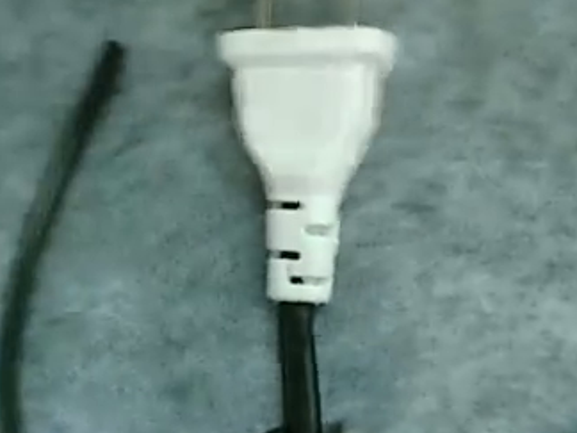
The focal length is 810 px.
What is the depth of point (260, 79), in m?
0.141
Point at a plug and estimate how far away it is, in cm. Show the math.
Position in the image: (305, 102)
Endpoints: (307, 27), (307, 302)
Span in pixels = 302 - 27 = 275 px
True span ≈ 4.7 cm
Distance = focal length · true span / span in pixels = 810 · 4.7 / 275 = 13.8 cm
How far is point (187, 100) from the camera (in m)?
0.154
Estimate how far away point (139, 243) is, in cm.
15.9
